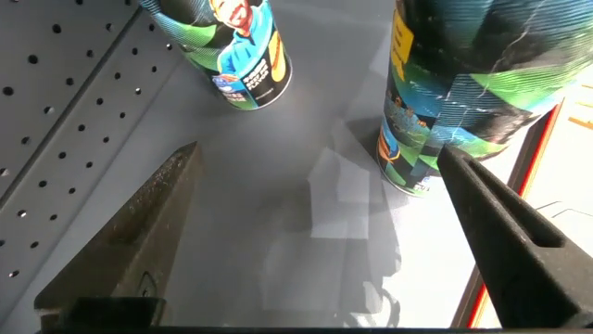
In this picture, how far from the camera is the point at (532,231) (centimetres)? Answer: 8.5cm
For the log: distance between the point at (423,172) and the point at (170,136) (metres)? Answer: 0.197m
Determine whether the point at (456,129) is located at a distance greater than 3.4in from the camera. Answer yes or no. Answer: yes
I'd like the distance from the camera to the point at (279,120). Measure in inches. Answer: 9.3in
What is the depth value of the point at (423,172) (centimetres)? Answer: 15.7cm
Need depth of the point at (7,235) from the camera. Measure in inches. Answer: 8.3in
